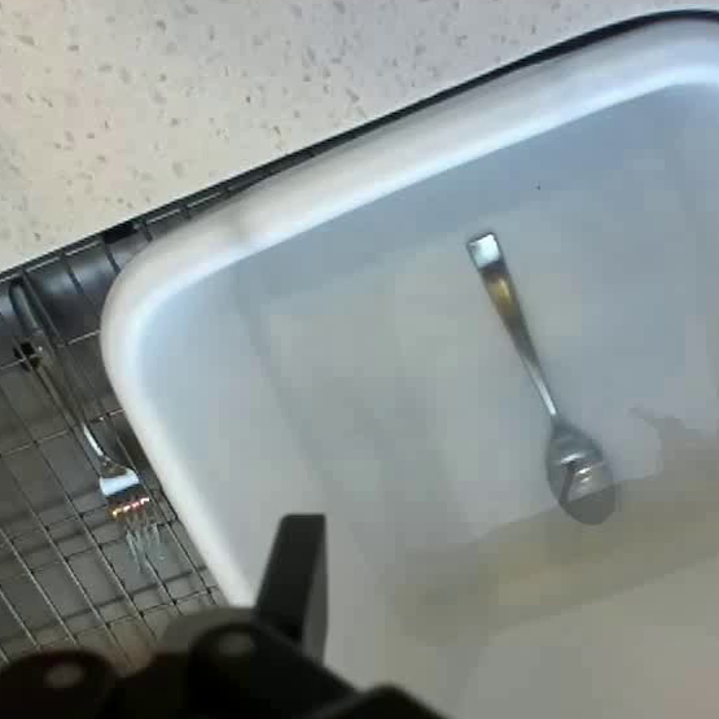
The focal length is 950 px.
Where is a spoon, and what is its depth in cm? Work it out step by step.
Pixel: (577, 464)
Opposite edges: (466, 249), (602, 521)
Span in the image = √((602 − 466)² + (521 − 249)²) = 304 px
Real span ≈ 20.0 cm
Distance = focal length × real span / span in the image = 950 × 20.0 / 304 = 62.5 cm
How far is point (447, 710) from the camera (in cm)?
60.4
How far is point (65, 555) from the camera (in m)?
0.67
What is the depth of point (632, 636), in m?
0.60
